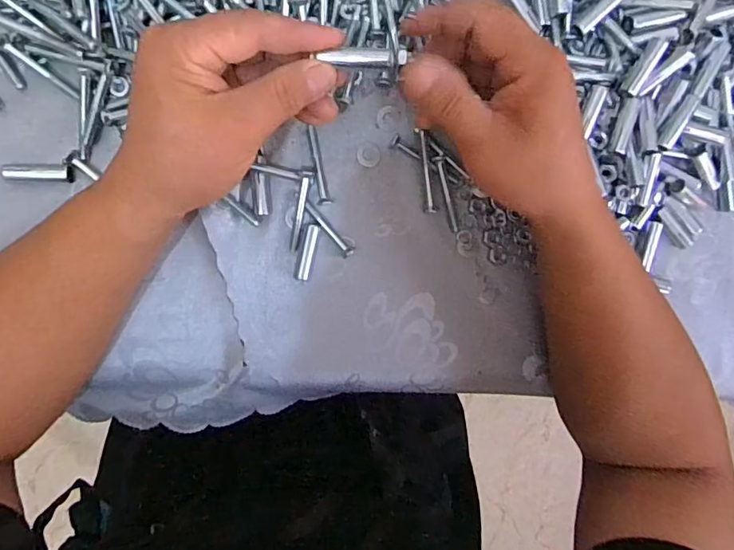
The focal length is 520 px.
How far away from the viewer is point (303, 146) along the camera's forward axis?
35.3 centimetres

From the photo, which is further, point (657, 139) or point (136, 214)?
point (657, 139)

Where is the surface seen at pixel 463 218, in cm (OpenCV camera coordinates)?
(7.0, -4.1, 37.2)

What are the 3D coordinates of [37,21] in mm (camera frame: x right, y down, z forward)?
(-203, -156, 319)

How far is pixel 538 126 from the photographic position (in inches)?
10.51

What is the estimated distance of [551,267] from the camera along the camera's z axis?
12.78 inches

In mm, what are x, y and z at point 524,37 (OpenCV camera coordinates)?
(78, -118, 257)

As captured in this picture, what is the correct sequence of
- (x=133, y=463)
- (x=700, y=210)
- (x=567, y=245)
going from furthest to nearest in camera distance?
(x=133, y=463) → (x=700, y=210) → (x=567, y=245)

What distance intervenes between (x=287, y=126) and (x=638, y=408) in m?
0.30

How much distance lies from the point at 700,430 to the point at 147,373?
368 millimetres

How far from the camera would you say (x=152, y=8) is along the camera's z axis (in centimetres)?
31.0

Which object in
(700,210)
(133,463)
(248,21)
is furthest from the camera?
(133,463)

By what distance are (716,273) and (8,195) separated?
512 mm

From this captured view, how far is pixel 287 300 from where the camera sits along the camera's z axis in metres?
0.36

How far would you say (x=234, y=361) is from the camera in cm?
35.8

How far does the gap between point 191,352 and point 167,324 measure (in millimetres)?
25

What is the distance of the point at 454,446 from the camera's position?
23.09 inches

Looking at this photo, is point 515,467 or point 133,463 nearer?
point 133,463

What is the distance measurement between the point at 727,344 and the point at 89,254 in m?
0.46

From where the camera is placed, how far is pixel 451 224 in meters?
0.37

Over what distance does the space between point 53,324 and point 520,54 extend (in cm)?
28.2

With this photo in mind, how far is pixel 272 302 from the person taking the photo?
14.22 inches

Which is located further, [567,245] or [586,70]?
[586,70]
